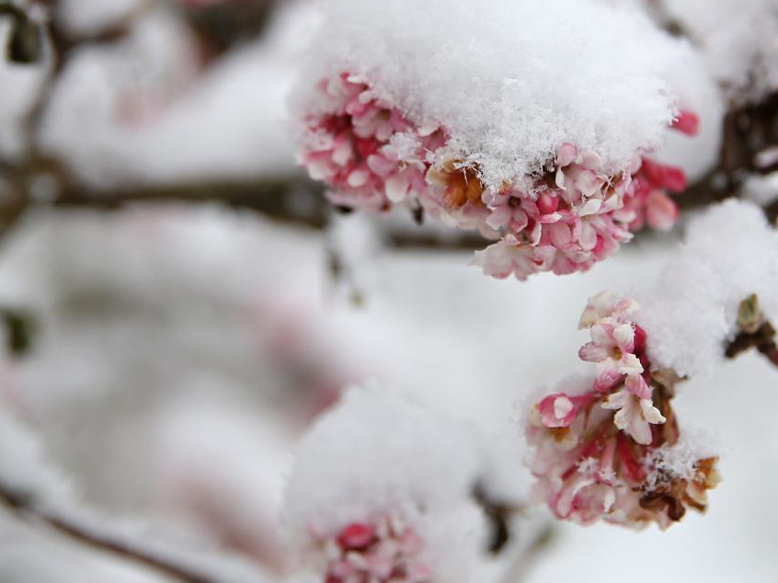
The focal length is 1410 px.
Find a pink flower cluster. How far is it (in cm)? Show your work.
Position in the image: (463, 200)
Endpoints: (304, 140), (671, 225)
Size in pixels = √((671 - 304)² + (225 - 140)²) = 377 px
Actual size ≈ 4.9 cm
Distance = focal length · actual size / size in pixels = 1410 · 4.9 / 377 = 18.3 cm
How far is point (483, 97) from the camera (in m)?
0.182
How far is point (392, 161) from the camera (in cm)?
19.0
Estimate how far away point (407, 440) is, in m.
0.229
